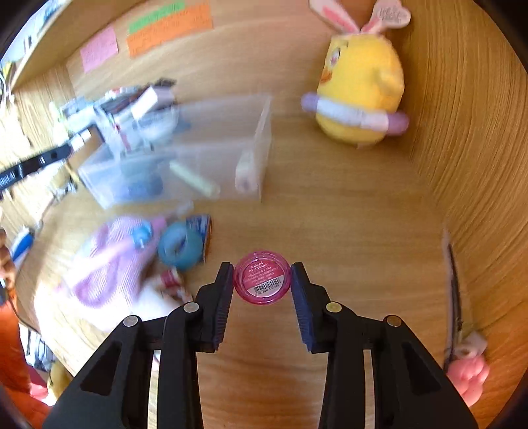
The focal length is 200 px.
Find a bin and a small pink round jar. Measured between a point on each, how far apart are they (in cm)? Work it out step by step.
Bin: pixel (260, 141), depth ≈ 17.2 cm
Small pink round jar: pixel (262, 276), depth ≈ 11.4 cm
Offset across the image ≈ 10.2 cm
Depth offset = 17.2 − 11.4 = 5.8 cm
Total distance = √(offset across the image² + depth offset²) = √(10.2² + 5.8²) = 11.7 cm
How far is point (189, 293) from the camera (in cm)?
15.3
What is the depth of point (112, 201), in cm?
24.5
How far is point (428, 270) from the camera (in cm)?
13.2
